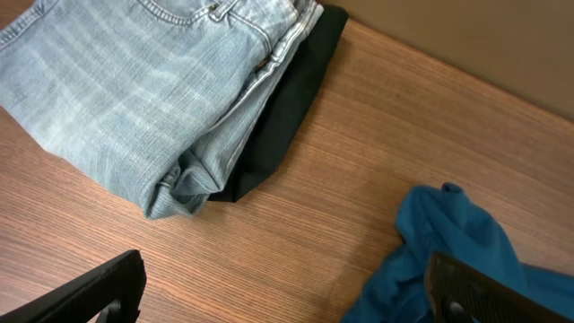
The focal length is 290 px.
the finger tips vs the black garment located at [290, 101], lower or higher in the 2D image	lower
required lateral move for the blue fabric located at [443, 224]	right
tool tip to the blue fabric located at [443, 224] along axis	17 cm
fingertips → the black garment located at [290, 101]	22 cm
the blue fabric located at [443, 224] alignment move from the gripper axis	right by 16 cm, down by 12 cm
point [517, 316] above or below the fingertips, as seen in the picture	below
